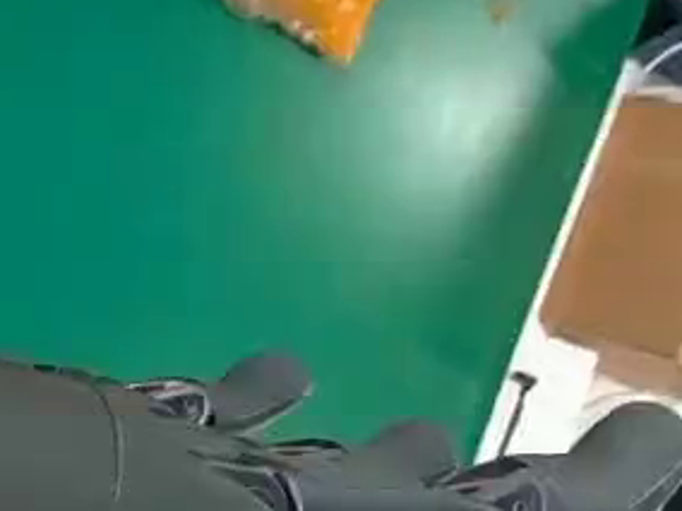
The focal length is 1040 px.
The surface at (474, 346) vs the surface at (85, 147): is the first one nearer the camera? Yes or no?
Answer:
No.
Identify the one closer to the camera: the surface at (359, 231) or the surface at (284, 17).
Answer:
surface at (284, 17)
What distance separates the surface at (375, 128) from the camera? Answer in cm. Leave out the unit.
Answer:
59
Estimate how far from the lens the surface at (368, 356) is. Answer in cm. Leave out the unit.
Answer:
65
